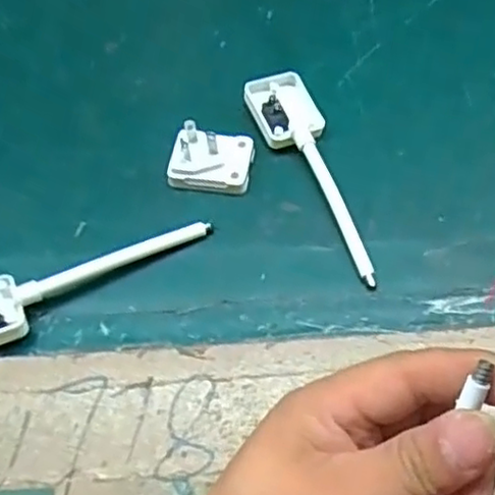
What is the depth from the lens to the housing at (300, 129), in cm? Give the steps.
Opposite edges: (255, 79), (376, 285)
Actual size parallel to the image plane ~ 14.5 cm
Size in the image = sqrt((376 - 255)**2 + (285 - 79)**2) = 239 px
Focal length ~ 700 px
Distance from the camera = focal length * actual size / size in the image = 700 * 14.5 / 239 = 42.5 cm
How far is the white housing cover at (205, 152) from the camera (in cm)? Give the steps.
Opposite edges: (170, 156), (249, 176)
Actual size parallel to the image plane ~ 5.0 cm
Size in the image = sqrt((249 - 170)**2 + (176 - 156)**2) = 81 px
Distance from the camera = focal length * actual size / size in the image = 700 * 5.0 / 81 = 43.2 cm
